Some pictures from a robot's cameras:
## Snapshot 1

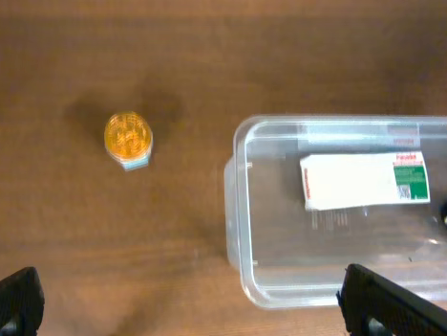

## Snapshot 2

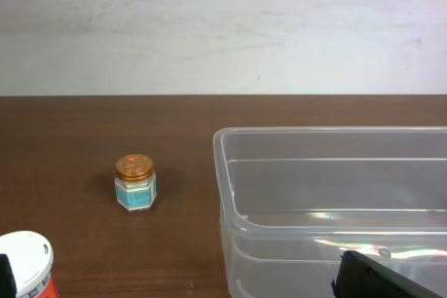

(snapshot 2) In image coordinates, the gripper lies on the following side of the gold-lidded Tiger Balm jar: right.
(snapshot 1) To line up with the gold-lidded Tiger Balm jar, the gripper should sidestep left.
